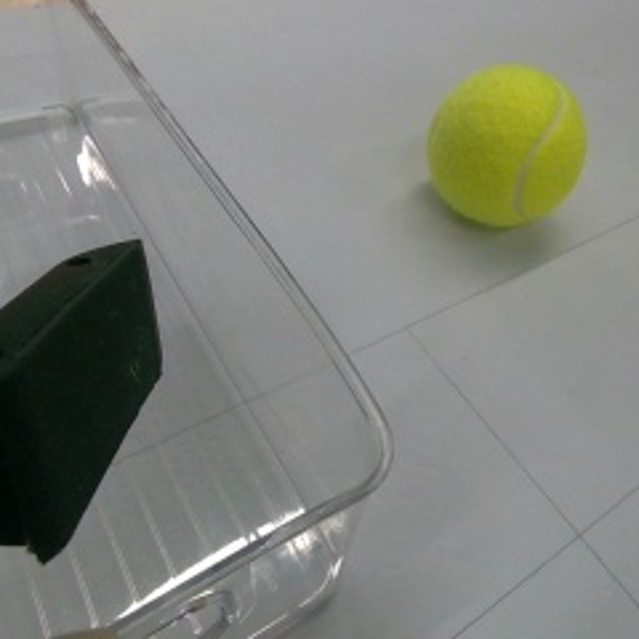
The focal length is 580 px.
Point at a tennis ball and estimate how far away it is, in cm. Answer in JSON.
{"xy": [507, 123], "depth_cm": 21.6}
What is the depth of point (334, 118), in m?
0.299
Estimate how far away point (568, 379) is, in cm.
21.4
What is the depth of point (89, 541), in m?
0.154
